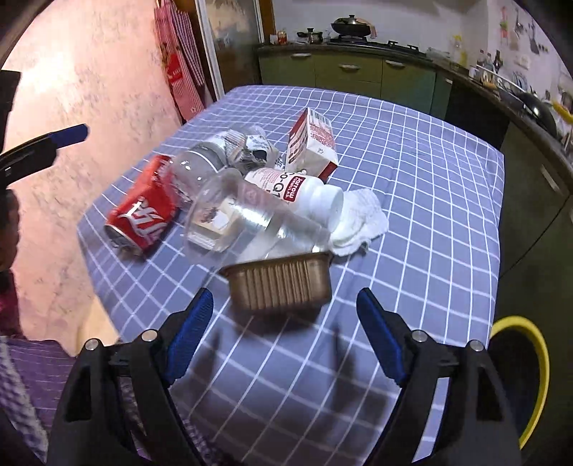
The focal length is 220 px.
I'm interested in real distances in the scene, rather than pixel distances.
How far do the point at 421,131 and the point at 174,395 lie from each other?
0.505 metres

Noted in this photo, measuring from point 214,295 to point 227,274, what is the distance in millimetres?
72

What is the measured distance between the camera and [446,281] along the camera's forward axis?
0.520 feet

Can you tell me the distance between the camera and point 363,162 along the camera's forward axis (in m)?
0.269

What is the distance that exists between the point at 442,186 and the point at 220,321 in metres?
0.300

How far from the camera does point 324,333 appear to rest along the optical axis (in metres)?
0.150

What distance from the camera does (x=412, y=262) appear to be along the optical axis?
0.176m

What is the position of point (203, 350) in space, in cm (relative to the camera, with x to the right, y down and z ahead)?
(-6.4, 9.1, 14.9)

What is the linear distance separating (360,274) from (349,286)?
1.5 centimetres

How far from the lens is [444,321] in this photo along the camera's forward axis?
0.451ft

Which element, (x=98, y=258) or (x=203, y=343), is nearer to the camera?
(x=203, y=343)

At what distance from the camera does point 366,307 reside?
3.85 inches

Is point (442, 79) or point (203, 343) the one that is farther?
point (442, 79)

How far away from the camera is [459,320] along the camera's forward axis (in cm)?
13.4

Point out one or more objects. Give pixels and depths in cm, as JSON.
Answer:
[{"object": "brown foil tray", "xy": [281, 286], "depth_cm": 11.4}]

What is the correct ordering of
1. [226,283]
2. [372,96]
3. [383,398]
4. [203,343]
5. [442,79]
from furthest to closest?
[372,96], [442,79], [226,283], [203,343], [383,398]

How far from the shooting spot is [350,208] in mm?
197

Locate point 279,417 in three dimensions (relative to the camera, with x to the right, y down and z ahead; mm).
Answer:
(-3, 127, 114)
